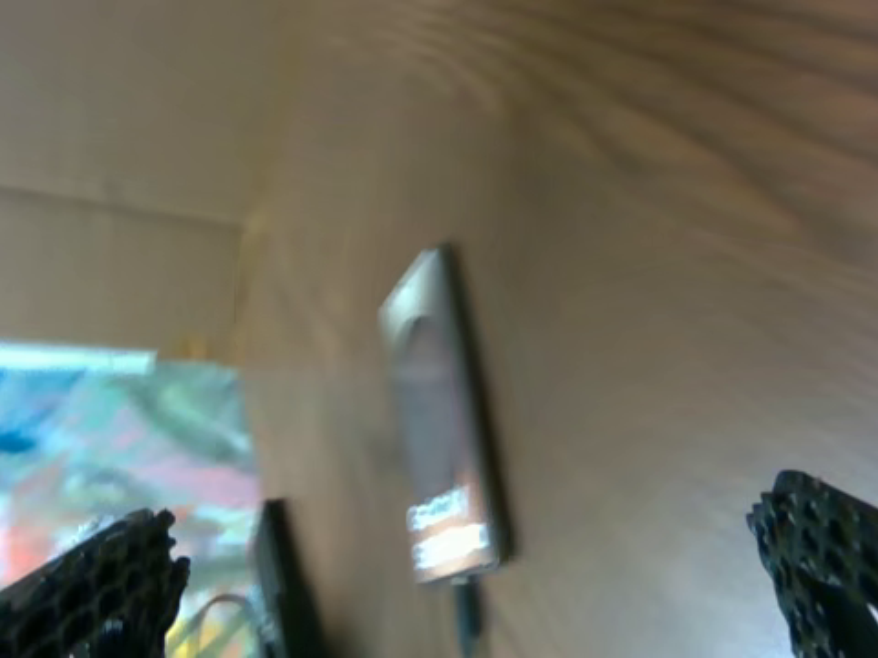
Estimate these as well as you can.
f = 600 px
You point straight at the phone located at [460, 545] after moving 1 centimeter to the right and 13 centimeters down.
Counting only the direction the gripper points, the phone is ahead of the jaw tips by 13 centimeters.
